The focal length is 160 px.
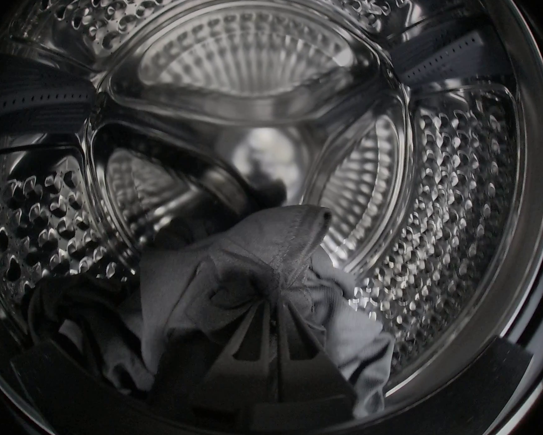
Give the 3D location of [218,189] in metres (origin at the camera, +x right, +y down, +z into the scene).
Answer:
(-0.057, -0.030, 0.170)

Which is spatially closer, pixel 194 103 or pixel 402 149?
pixel 194 103

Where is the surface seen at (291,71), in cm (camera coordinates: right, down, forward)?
(2.2, -15.7, 13.6)

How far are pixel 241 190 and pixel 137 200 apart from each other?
0.468 ft

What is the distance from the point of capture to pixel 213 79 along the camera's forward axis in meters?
0.130

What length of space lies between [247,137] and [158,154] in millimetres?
109

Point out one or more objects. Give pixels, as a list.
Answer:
- grey garment [220, 267]

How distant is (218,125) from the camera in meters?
0.145

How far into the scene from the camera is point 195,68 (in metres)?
0.124

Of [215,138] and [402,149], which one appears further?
[402,149]

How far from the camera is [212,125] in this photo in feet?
0.474

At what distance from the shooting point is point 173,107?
0.445ft

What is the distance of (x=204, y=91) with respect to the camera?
0.133 metres

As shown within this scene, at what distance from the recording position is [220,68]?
0.127 meters

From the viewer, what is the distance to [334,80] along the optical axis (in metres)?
0.153

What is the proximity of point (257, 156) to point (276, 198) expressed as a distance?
0.156ft

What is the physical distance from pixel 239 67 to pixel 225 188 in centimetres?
13.3
